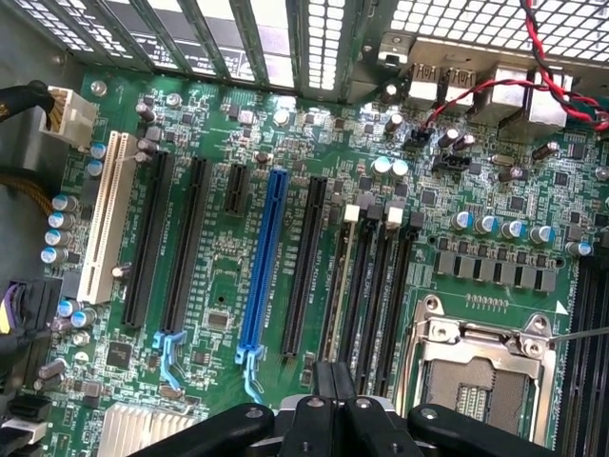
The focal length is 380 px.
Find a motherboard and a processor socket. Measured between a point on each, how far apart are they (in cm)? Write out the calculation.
Motherboard: pixel (276, 233), depth ≈ 19.1 cm
Processor socket: pixel (489, 373), depth ≈ 18.8 cm
Offset in the image plane ≈ 12.9 cm
Depth offset = 19.1 - 18.8 = 0.3 cm
Total distance = sqrt(offset in the image plane^2 + depth offset^2) = sqrt(12.9^2 + 0.3^2) = 12.9 cm
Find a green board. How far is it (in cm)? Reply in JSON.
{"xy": [307, 147], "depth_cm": 19.9}
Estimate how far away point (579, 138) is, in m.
0.20
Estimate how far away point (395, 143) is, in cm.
19.8
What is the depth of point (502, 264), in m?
0.19
